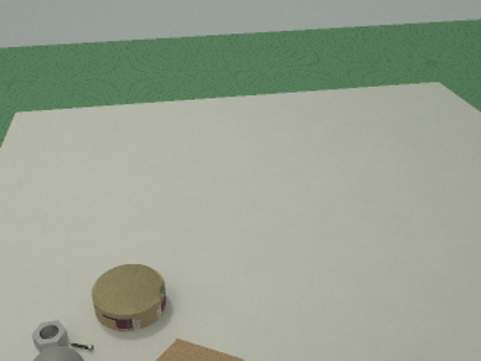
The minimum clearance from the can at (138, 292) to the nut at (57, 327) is 1.5 in.
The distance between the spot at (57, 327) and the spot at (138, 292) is 3.8 in.
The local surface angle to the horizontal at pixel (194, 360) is 20°.
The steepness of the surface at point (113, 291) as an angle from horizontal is 0°.
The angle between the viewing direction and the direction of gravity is 59°.
